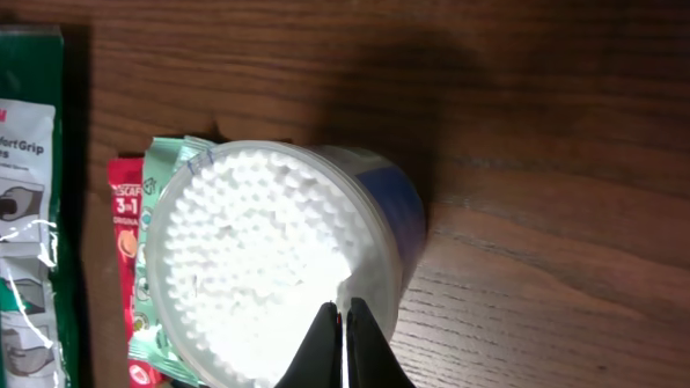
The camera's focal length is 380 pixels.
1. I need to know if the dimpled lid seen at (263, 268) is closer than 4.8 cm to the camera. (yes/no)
No.
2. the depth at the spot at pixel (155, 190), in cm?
Its depth is about 19.3 cm.
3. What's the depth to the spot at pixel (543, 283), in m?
Maybe 0.155 m.
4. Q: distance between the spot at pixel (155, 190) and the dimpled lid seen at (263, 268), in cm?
It's about 11.2 cm.
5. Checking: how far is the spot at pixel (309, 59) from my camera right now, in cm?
About 17.7 cm.
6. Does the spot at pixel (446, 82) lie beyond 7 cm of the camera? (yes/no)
Yes.
